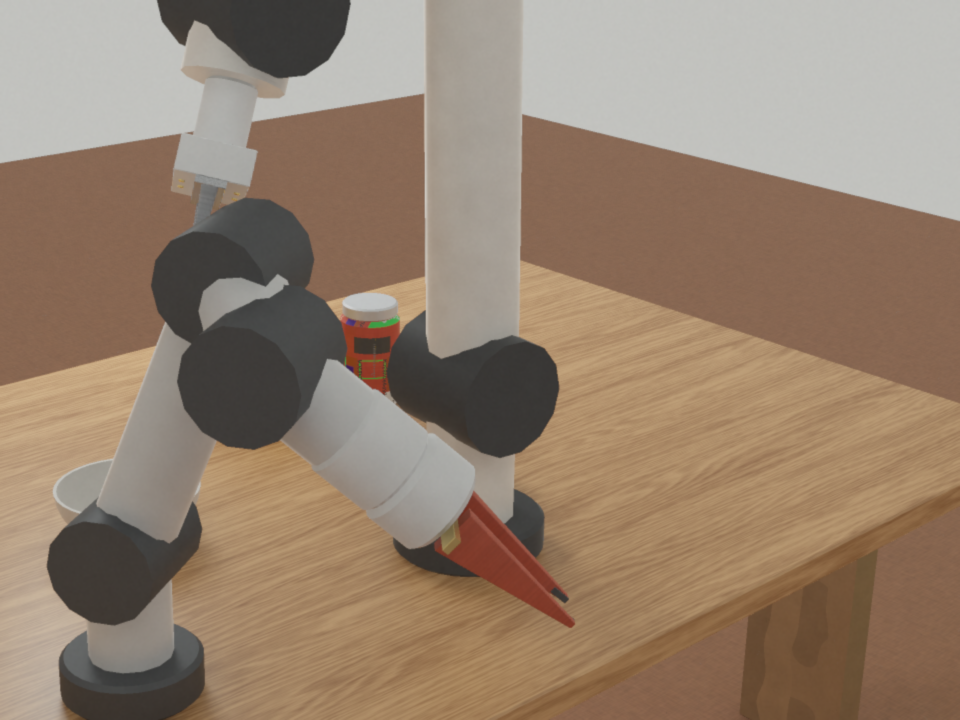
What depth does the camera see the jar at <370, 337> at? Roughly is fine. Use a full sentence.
The jar at <370, 337> sits 6 feet from the camera.
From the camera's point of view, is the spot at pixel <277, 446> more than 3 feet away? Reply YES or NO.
YES
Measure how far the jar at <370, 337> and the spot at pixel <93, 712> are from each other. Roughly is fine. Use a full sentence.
The distance separating the jar at <370, 337> and the spot at pixel <93, 712> is roughly 2 feet.
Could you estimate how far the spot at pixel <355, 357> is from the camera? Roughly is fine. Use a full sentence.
The camera's distance to the spot at pixel <355, 357> comes out to 6 feet.
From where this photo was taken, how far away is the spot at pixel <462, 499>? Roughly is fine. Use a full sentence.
The spot at pixel <462, 499> appears at a camera distance of 4 feet.
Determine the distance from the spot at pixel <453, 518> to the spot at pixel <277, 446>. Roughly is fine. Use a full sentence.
Measured point to point, the spot at pixel <453, 518> and the spot at pixel <277, 446> are 2 feet apart.
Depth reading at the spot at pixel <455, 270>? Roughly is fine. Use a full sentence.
From the lens, the spot at pixel <455, 270> is about 5 feet away.
